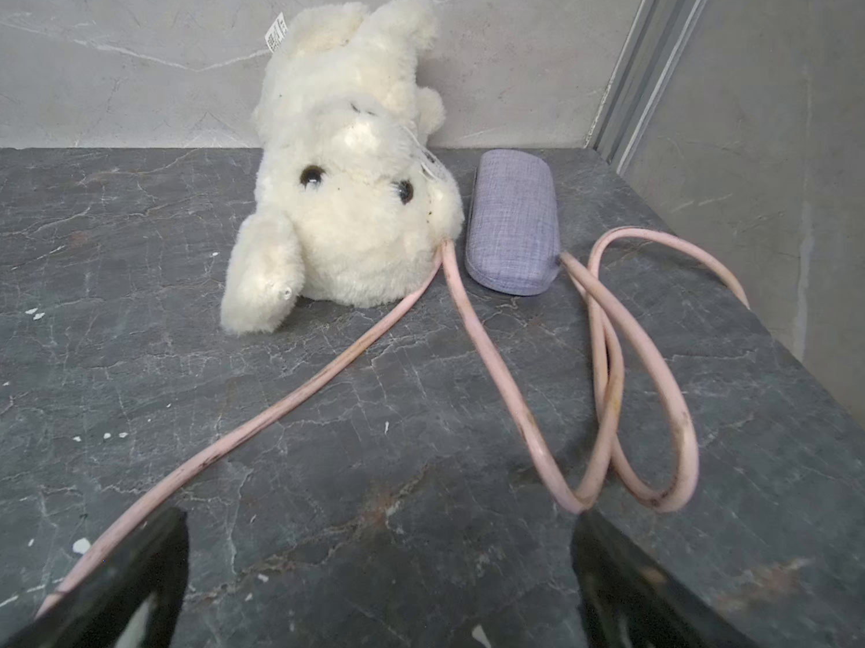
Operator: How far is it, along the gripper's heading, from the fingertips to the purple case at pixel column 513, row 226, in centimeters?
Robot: 19.9 cm
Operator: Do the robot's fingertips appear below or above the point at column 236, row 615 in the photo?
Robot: above
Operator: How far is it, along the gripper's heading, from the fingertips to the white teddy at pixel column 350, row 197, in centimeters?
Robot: 13.3 cm
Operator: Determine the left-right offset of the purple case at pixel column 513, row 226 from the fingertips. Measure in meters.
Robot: 0.084 m right
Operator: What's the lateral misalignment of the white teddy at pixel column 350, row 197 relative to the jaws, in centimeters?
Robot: 2.0 cm left
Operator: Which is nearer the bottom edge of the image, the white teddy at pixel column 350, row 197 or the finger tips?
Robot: the finger tips
